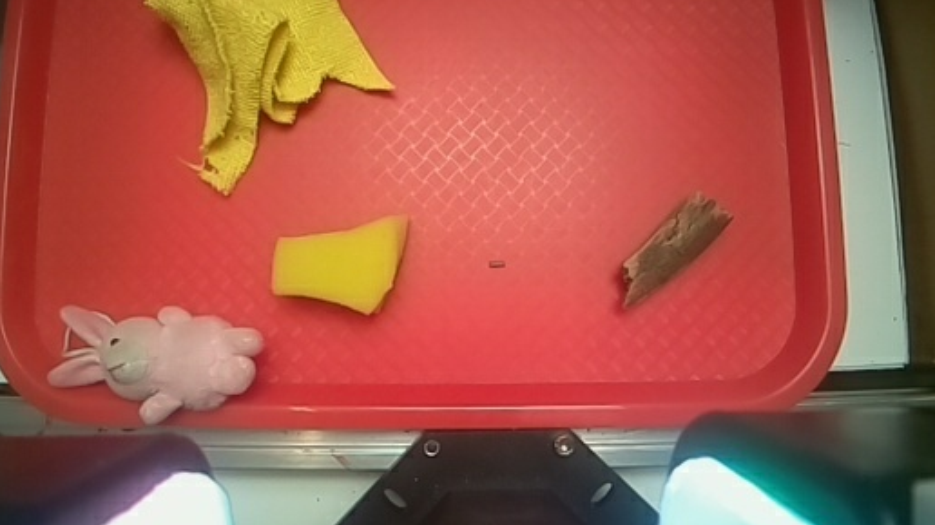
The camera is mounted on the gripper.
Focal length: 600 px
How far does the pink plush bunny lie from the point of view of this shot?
25.7cm

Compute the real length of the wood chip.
6.1cm

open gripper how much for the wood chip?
2.3cm

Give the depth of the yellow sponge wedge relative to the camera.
27.2cm

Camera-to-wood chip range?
27.3cm

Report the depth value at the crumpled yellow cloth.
27.2cm

